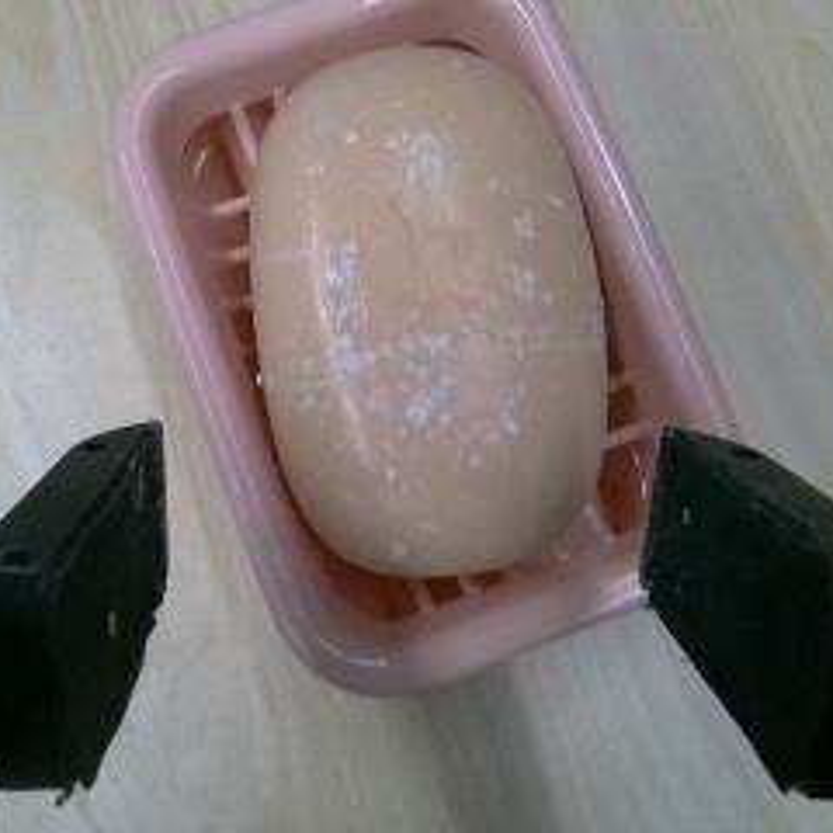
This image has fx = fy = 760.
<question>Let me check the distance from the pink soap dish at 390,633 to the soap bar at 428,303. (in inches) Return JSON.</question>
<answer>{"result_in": 2.1}</answer>
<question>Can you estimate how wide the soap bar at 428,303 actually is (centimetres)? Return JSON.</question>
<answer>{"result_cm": 5.6}</answer>
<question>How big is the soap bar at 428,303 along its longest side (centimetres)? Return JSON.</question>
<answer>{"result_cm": 8.7}</answer>
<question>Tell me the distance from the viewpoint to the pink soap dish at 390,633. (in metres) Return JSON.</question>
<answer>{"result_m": 0.125}</answer>
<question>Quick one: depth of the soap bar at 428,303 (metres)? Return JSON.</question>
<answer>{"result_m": 0.117}</answer>
